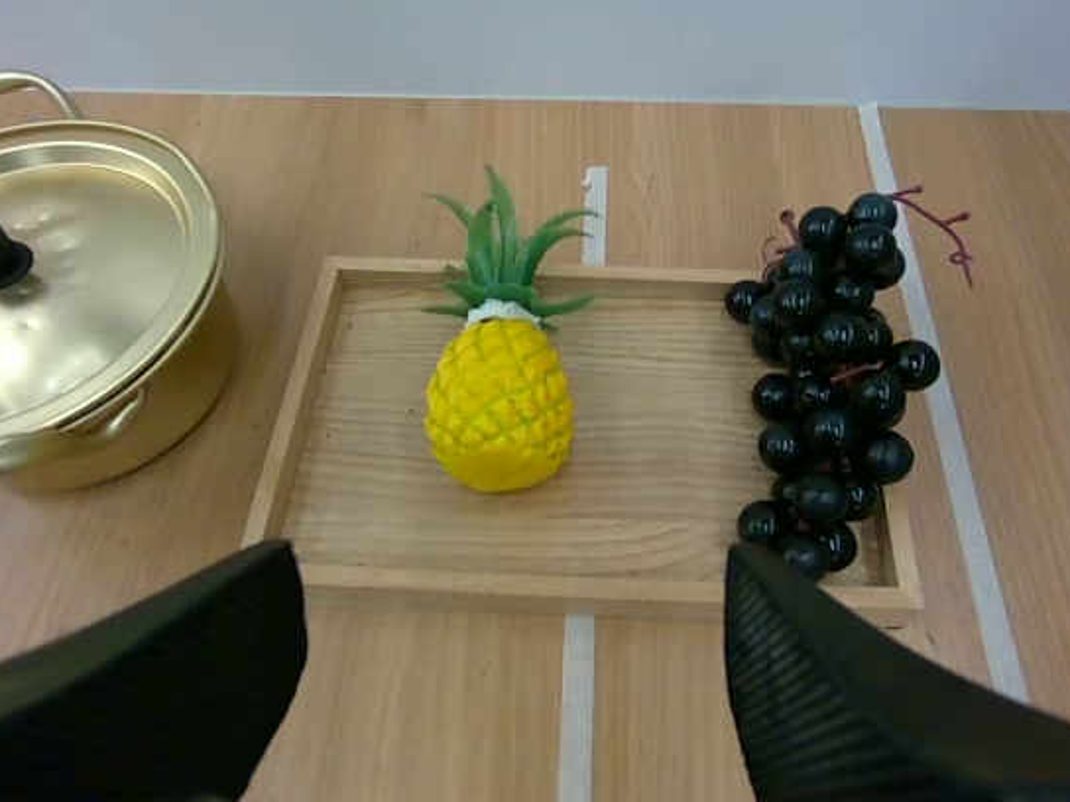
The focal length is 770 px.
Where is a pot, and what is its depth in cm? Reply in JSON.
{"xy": [97, 307], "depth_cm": 29.4}
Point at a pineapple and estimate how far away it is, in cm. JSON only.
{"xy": [500, 401], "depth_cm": 28.1}
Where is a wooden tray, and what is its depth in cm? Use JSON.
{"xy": [626, 533], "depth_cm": 31.4}
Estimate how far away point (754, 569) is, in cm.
10.4
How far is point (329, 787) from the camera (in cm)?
27.1
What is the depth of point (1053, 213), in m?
0.42
